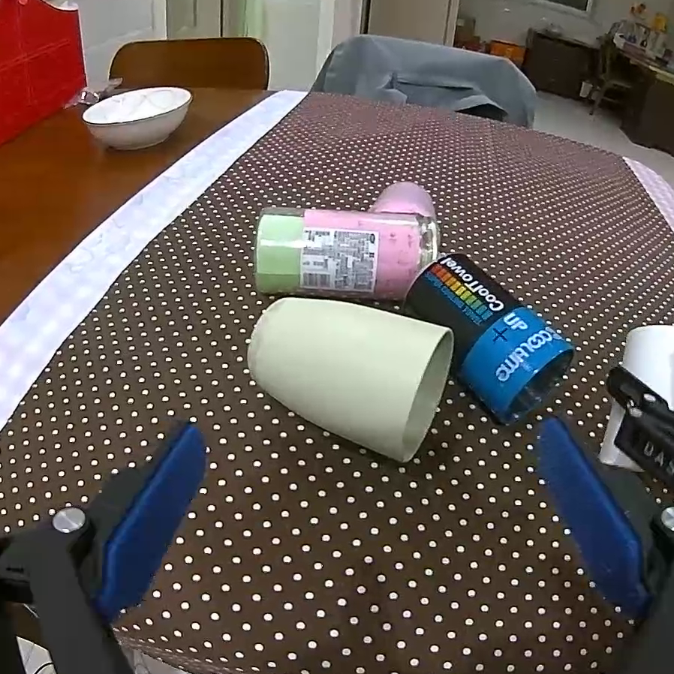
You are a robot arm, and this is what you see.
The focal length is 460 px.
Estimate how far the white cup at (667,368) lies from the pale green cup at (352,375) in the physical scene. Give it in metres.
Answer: 0.177 m
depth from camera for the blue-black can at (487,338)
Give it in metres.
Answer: 0.265 m
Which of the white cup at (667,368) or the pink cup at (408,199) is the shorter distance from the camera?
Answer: the white cup
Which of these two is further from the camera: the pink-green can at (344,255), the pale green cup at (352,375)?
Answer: the pink-green can
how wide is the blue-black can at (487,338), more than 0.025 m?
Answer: yes
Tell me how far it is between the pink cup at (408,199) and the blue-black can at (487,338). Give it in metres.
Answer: 0.168 m
